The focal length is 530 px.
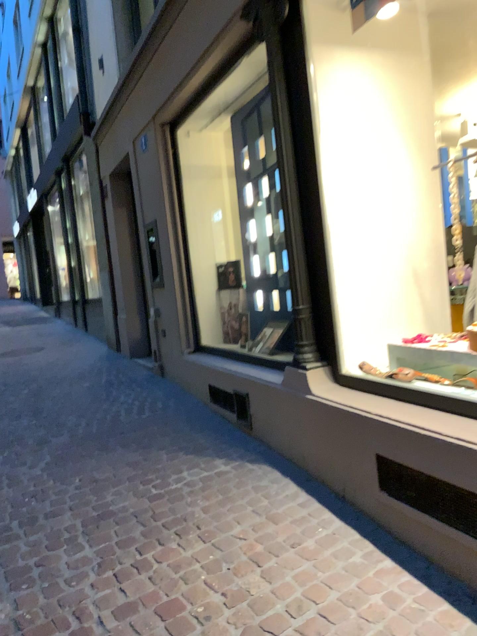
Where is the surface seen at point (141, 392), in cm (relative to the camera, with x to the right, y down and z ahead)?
(-88, 75, 487)

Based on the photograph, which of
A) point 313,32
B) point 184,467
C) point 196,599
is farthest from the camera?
point 184,467

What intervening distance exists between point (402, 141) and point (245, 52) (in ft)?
3.83

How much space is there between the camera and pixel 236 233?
4848 mm

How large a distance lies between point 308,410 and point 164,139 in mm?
2975

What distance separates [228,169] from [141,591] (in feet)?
12.2

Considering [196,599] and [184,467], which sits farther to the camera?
[184,467]

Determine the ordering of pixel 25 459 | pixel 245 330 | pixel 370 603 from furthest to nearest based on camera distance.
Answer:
1. pixel 245 330
2. pixel 25 459
3. pixel 370 603

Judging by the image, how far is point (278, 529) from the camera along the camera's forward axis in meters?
2.37

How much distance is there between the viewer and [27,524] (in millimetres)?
2656

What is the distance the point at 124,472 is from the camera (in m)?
3.15

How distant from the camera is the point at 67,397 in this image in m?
4.84

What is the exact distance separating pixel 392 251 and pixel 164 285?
2.58 metres

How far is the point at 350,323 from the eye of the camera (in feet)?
9.30

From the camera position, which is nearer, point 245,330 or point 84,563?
point 84,563

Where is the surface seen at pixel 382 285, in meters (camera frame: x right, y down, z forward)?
(0.80, -0.14, 2.91)

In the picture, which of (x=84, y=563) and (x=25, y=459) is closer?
(x=84, y=563)

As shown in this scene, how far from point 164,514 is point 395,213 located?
200 cm

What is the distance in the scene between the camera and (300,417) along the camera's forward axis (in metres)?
2.87

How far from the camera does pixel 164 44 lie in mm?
4070

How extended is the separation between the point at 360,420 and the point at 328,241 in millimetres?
945

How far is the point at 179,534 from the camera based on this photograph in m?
2.41

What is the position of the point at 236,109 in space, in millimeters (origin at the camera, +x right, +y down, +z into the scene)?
(-11, -1585, 4160)
